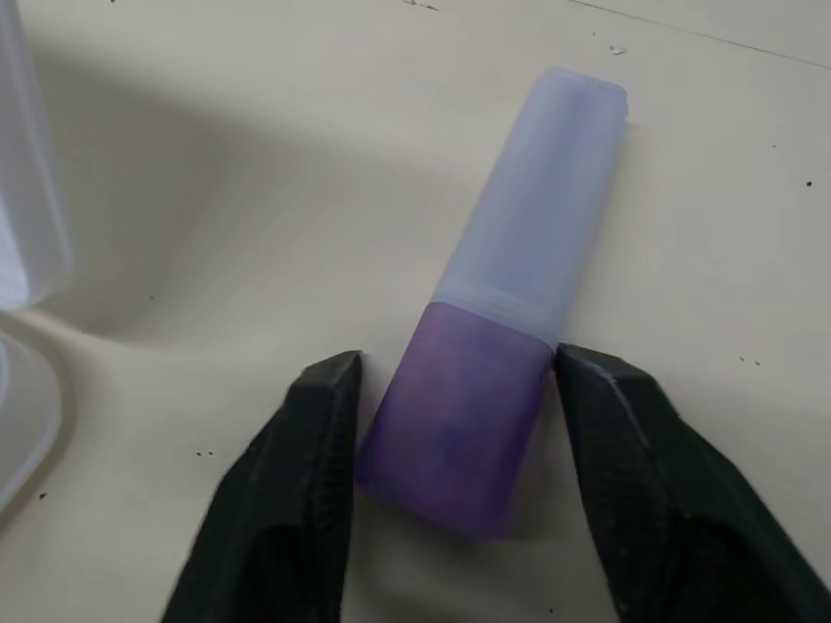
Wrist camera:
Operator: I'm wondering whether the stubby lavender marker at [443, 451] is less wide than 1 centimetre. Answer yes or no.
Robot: No.
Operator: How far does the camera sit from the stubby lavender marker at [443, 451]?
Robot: Roughly 84 millimetres.
